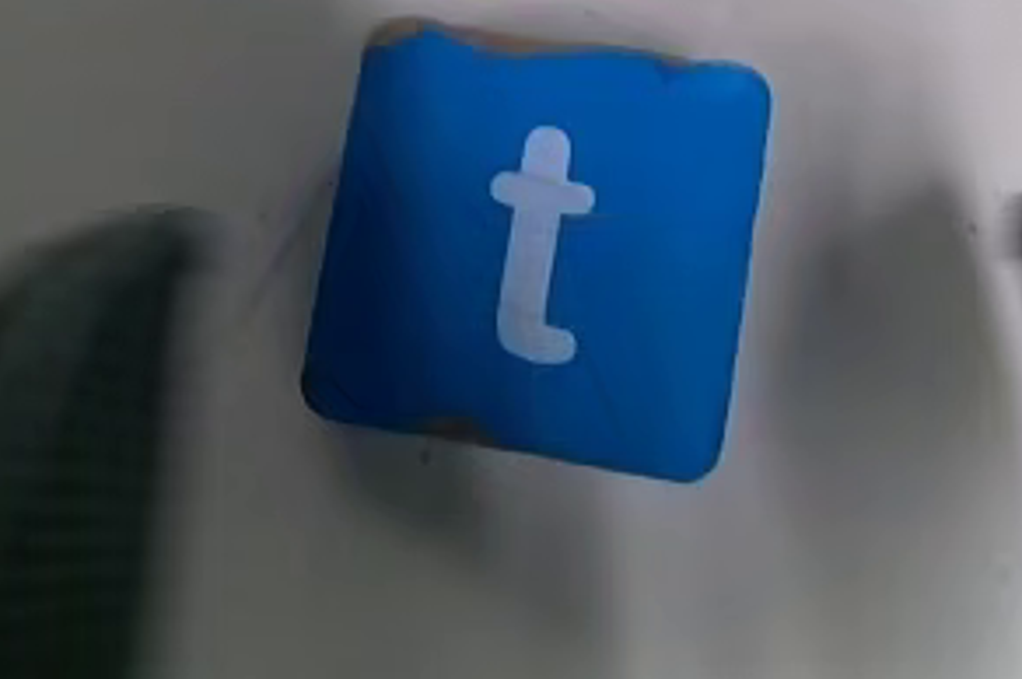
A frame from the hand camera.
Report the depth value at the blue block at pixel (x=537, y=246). The depth is 0.101 metres.
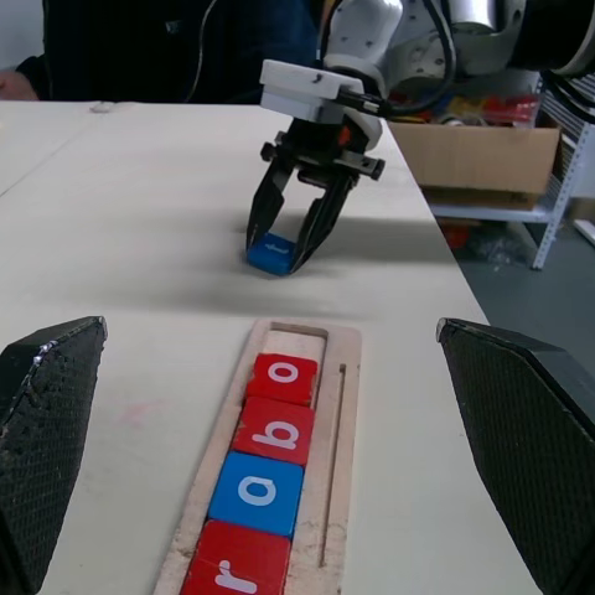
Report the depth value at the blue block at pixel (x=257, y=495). The depth is 0.188 metres.
